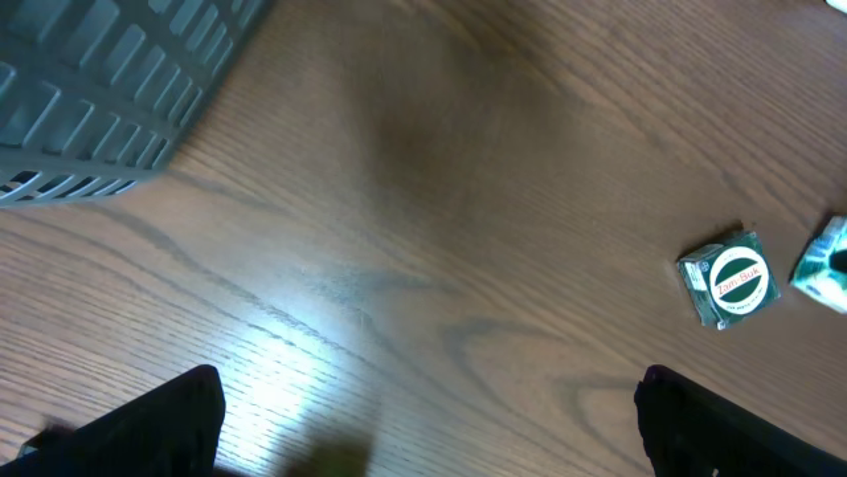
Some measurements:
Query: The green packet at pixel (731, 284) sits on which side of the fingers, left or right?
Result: right
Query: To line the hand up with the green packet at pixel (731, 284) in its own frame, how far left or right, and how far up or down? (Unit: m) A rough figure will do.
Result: right 0.25 and down 0.12
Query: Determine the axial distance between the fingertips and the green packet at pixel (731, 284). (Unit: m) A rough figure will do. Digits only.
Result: 0.23
